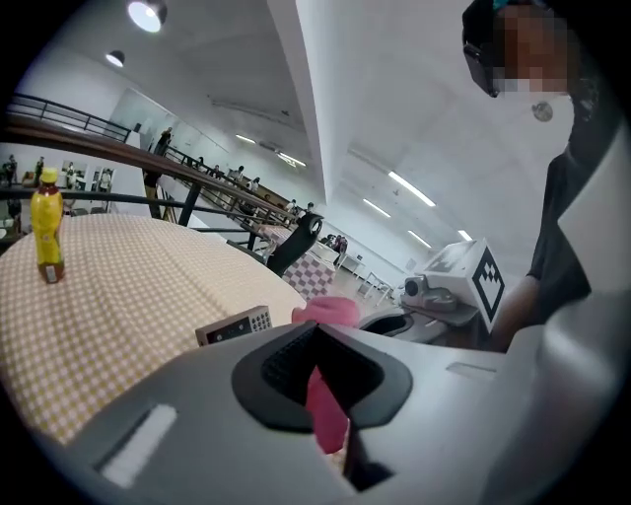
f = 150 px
Q1. Using depth, how far is the point at 369,312 from the point at 434,159? A rough figure will do.
A1. ~3.9 m

Q2. What's the depth of the point at 369,312 in this frame? A rough figure will do.
A2. ~3.4 m

Q3. Given the point at 432,303 and the point at 392,141, return the one closer to the camera.
A3. The point at 432,303

Q4. How long would a straight line from the point at 392,141 to the point at 432,303 be? A rough figure will do.
A4. ~4.1 m

Q5. The point at 371,125 or the point at 232,261, which one's closer?
A5. The point at 232,261

